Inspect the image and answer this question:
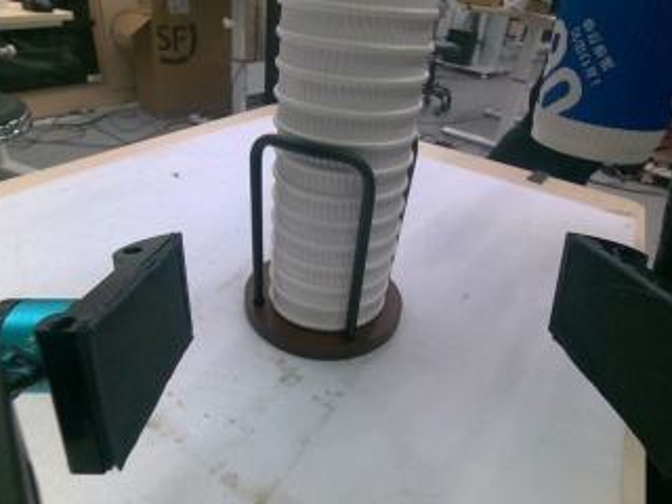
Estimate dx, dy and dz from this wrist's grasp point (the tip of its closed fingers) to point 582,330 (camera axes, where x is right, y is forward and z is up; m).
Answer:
(0.042, -0.020, -0.009)

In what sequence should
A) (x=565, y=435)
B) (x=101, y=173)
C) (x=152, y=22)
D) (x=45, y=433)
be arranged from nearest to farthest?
1. (x=45, y=433)
2. (x=565, y=435)
3. (x=101, y=173)
4. (x=152, y=22)

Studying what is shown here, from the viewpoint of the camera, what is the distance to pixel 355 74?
20.4cm

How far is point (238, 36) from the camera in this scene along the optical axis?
84.51 inches

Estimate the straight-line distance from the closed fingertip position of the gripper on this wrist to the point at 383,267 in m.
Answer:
0.161

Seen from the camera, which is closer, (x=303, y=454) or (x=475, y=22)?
(x=303, y=454)

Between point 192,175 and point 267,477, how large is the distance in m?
0.350

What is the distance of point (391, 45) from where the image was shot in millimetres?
199

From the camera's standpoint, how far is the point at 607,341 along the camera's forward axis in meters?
0.086

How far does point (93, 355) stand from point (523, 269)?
38.1cm

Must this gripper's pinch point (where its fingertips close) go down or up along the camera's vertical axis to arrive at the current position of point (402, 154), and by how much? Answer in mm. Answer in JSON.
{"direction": "up", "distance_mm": 58}

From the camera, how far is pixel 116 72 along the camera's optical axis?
8.426 ft

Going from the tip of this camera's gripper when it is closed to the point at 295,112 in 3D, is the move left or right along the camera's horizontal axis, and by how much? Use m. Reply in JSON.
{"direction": "left", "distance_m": 0.028}

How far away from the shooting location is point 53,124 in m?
2.310

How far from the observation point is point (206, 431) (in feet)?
0.747

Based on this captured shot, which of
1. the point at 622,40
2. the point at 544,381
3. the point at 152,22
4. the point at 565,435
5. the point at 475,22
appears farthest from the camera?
the point at 475,22

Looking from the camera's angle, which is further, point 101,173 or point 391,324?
point 101,173

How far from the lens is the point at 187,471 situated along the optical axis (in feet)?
0.685

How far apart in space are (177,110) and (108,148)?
1.907 feet

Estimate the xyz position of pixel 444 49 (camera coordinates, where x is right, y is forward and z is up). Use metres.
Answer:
(0.860, 3.629, 1.615)

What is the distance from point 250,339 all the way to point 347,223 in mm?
102

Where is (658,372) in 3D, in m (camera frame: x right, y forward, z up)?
(0.052, 0.074, -0.019)

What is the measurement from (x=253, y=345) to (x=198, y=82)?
261.1cm

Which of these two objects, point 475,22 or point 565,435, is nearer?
point 565,435

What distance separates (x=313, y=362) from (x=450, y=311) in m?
0.114

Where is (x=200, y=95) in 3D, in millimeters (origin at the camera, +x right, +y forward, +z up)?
(-783, 2613, 903)

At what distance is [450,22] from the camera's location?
3.639 metres
